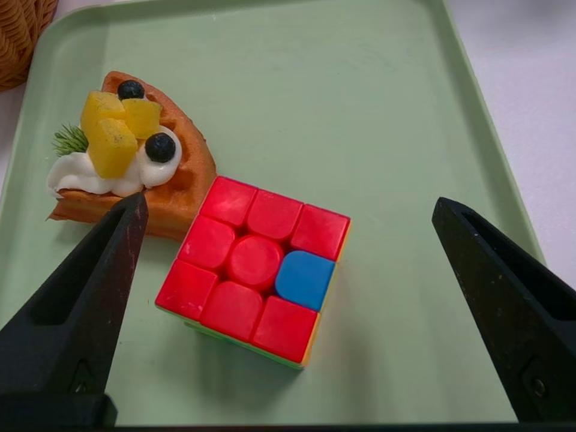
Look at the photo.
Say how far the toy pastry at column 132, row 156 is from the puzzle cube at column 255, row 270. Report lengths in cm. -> Approximately 7.8 cm
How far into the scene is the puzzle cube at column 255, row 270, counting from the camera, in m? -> Approximately 0.138 m
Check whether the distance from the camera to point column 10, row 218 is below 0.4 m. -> Yes
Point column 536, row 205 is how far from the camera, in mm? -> Approximately 207 mm
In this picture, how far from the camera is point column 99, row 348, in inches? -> Approximately 3.2 in
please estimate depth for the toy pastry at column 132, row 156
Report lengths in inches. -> Approximately 6.5 in
